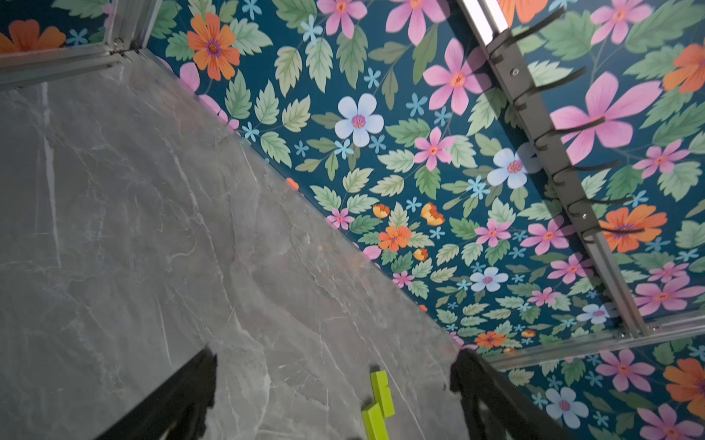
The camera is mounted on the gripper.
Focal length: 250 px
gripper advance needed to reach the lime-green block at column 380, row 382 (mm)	192
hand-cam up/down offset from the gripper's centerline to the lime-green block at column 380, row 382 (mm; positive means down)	323
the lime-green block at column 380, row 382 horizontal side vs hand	right
